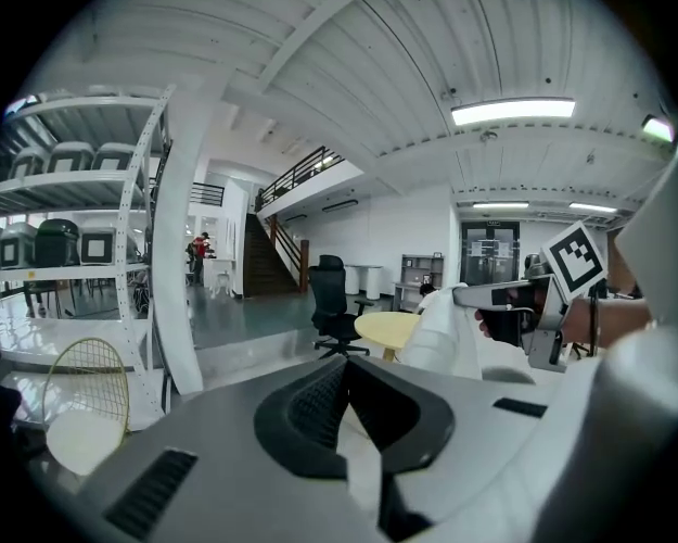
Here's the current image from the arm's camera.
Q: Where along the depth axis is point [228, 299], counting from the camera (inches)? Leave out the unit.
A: 109.0
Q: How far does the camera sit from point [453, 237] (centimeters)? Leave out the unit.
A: 313.0
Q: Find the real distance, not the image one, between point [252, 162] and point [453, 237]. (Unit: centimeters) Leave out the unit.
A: 792.8
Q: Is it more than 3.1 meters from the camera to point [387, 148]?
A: No.
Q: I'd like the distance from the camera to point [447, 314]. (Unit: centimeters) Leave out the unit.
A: 19.0
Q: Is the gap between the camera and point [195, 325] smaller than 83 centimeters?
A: No.
